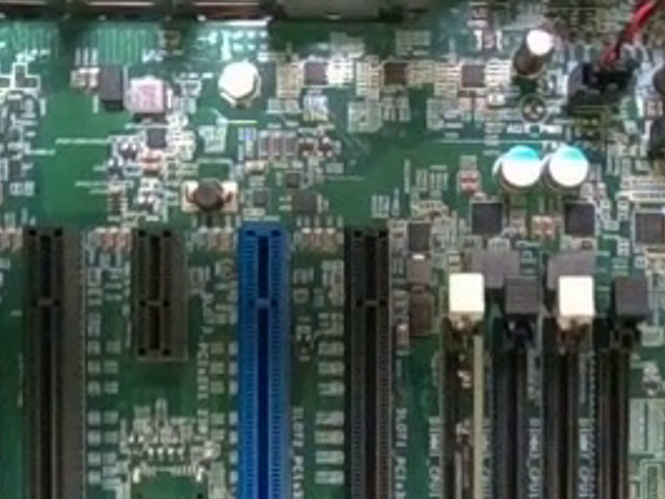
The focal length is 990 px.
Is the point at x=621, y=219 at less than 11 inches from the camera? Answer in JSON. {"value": true}
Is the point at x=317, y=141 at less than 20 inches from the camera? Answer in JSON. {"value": true}
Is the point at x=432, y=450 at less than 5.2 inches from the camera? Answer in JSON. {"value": false}
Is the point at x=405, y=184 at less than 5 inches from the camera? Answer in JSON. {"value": false}
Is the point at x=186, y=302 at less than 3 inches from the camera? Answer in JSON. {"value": false}
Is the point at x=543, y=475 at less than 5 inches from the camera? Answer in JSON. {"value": false}
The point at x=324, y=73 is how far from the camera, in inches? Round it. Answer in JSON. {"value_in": 8}
